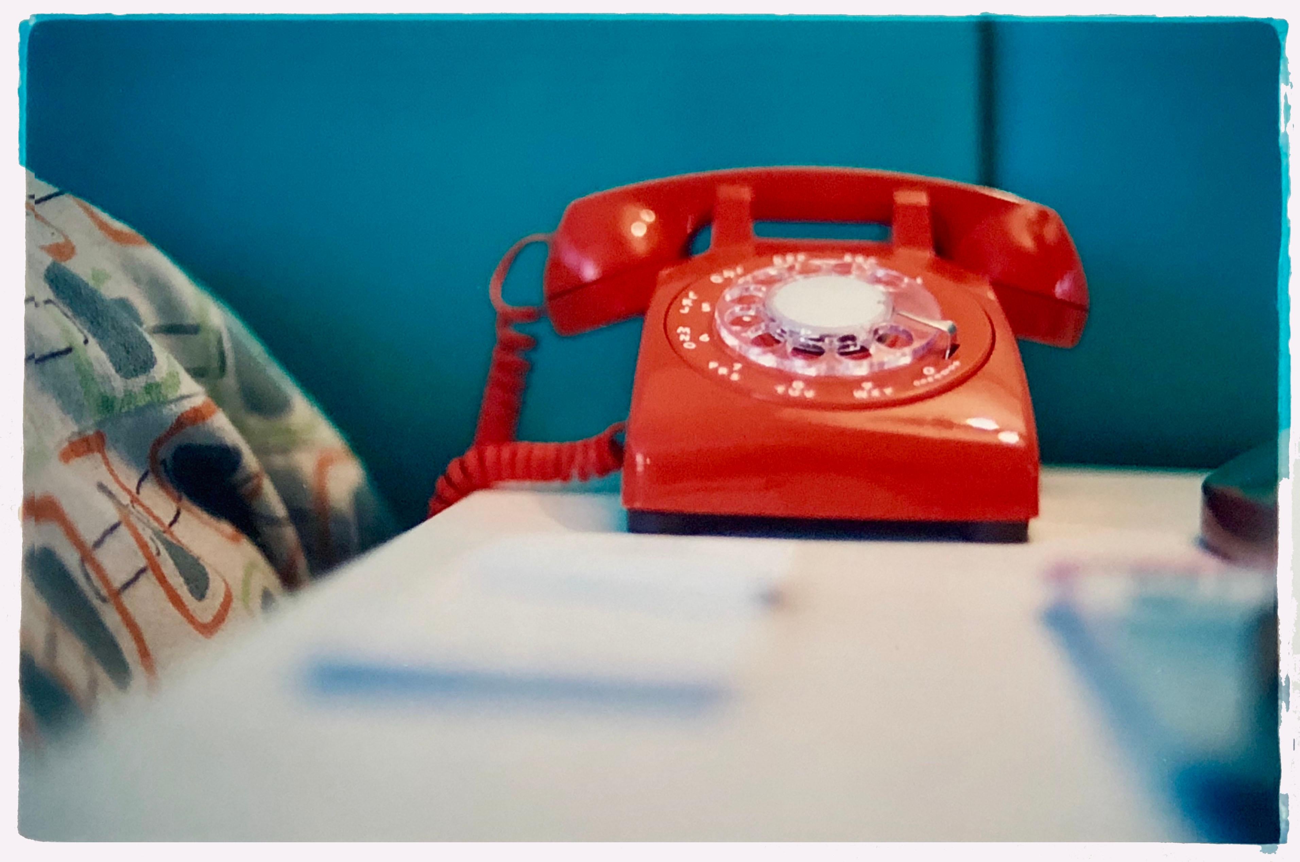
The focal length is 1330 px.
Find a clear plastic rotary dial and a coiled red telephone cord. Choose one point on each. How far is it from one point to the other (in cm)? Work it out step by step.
Clear plastic rotary dial: pixel (832, 316), depth: about 53.1 cm
Coiled red telephone cord: pixel (507, 408), depth: about 64.3 cm
Gap across the image: about 14.6 cm
Depth gap = 64.3 - 53.1 = 11.2 cm
Distance = sqrt(gap across the image^2 + depth gap^2) = sqrt(14.6^2 + 11.2^2) = 18.4 cm
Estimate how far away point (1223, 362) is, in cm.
63.7
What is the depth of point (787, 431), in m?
0.485
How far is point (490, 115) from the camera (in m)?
0.643
